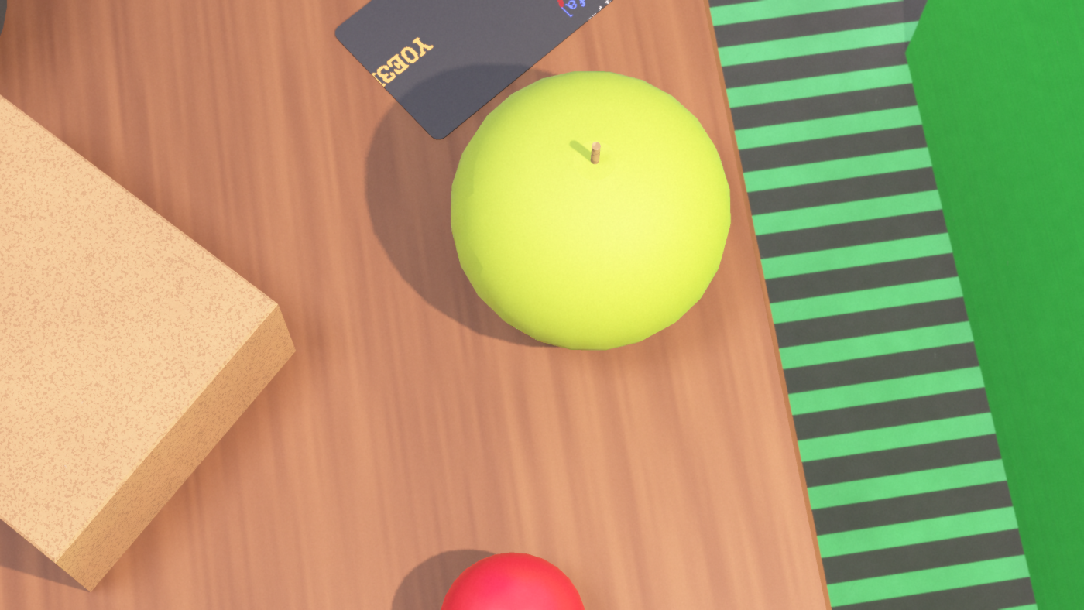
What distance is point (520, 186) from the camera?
1.763ft

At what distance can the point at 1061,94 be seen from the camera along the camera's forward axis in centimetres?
112.9

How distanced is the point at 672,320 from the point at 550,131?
6.9 cm

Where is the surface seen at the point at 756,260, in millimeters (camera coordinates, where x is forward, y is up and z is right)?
(609, 14, 69)

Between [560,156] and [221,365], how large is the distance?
0.115m

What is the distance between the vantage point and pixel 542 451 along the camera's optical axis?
0.588 meters

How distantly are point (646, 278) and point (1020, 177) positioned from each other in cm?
74.8

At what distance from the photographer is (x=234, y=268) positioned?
606 millimetres

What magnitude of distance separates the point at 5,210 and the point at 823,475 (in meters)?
0.883

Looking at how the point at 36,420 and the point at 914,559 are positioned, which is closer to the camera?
the point at 36,420

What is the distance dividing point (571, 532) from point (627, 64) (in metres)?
0.160

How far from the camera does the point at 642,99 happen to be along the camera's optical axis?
0.549 metres

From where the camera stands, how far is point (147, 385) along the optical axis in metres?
0.544

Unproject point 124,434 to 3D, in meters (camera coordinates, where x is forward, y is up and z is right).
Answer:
(0.539, -0.037, -0.119)

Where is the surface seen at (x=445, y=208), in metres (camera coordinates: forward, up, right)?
(0.613, 0.031, -0.031)

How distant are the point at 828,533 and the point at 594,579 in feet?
2.596

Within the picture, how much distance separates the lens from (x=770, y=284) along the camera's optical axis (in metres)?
1.400

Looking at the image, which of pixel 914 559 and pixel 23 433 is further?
pixel 914 559

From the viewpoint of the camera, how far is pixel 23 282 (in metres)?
0.554

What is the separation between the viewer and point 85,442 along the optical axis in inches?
21.20
